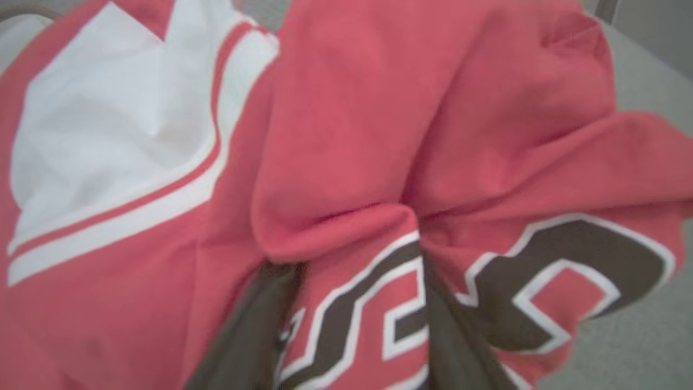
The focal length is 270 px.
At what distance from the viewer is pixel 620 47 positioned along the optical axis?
182 millimetres

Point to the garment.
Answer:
(352, 136)
